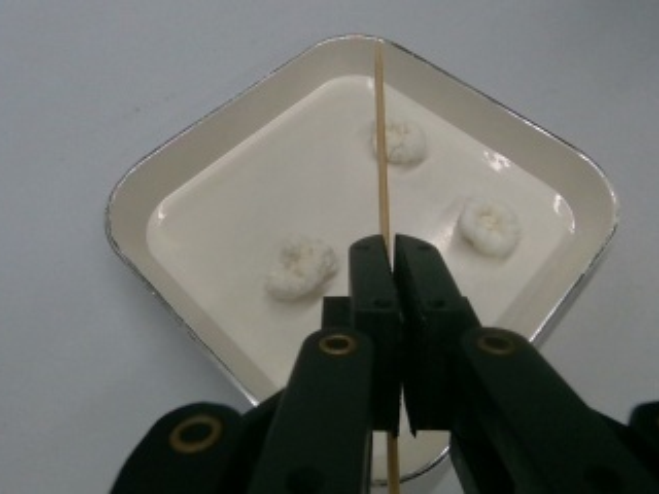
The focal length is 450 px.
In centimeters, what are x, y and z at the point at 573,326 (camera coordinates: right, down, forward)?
(8.8, 2.9, 15.8)

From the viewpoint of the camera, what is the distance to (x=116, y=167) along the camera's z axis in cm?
20.0

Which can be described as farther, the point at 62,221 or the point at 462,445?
the point at 62,221

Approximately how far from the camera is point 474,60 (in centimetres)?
22.9

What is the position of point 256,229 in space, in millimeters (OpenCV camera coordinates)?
(-29, -7, 179)

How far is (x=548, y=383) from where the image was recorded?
0.060 m

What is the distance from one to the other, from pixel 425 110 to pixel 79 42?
18.9 cm

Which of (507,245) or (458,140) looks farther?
(458,140)

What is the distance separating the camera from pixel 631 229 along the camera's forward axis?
176 millimetres

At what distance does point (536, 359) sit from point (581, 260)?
0.353ft

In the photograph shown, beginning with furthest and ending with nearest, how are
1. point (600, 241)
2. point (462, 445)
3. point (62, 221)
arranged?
1. point (62, 221)
2. point (600, 241)
3. point (462, 445)

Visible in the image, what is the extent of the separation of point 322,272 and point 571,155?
10.9cm

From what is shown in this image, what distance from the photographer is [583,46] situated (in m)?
0.232

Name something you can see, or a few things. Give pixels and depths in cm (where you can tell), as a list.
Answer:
- shallow cream tray (136, 190): 17.5 cm
- thin wooden skewer (379, 145)

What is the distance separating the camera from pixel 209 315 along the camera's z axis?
162 millimetres

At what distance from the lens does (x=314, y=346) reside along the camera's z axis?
2.78 inches

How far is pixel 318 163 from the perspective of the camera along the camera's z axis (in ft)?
0.637

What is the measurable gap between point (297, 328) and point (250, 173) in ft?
0.238
